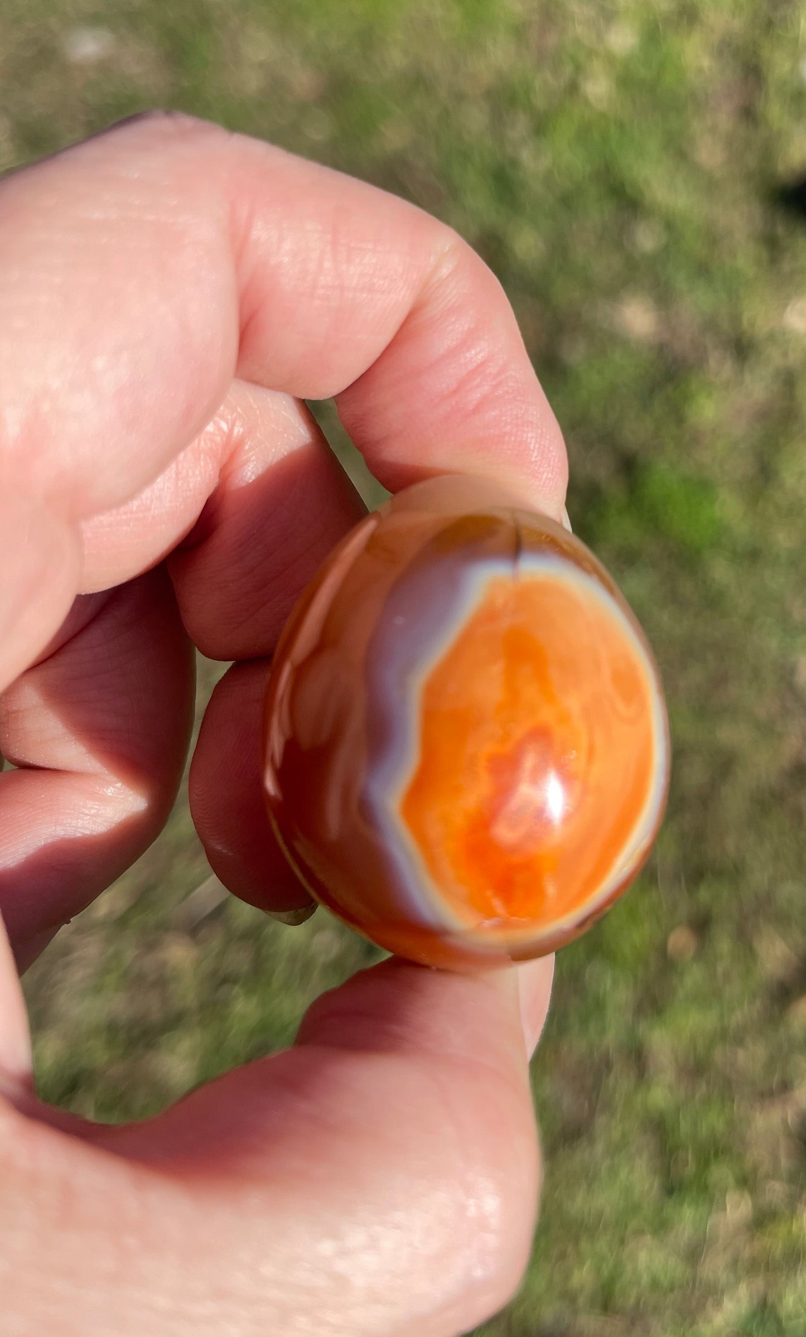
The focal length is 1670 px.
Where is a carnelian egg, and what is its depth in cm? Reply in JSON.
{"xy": [466, 730], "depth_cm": 11.7}
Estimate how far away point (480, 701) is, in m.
0.117
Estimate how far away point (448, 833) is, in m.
0.118
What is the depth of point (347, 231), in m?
0.148
